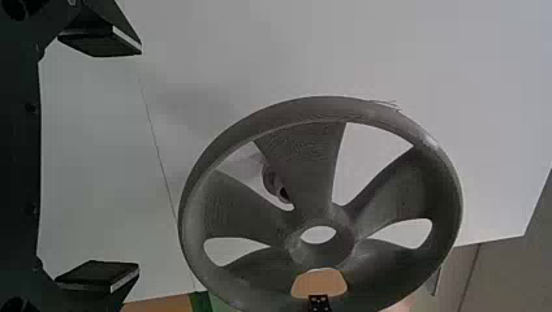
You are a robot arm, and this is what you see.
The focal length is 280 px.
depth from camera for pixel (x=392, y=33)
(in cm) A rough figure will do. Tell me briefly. Depth: 43 cm.
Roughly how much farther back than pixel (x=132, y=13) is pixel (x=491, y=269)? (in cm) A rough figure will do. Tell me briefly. Just about 171 cm.
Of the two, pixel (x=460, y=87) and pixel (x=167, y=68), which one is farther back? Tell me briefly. Probably pixel (x=460, y=87).
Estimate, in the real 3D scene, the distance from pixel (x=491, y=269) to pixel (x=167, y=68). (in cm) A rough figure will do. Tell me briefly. Best guess: 263 cm.
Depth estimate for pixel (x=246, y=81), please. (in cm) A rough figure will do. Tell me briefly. Depth: 43 cm.
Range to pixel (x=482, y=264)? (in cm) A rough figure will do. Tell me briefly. Somewhere near 215 cm.
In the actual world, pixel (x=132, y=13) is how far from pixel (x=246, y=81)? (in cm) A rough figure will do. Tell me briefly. roughly 17 cm
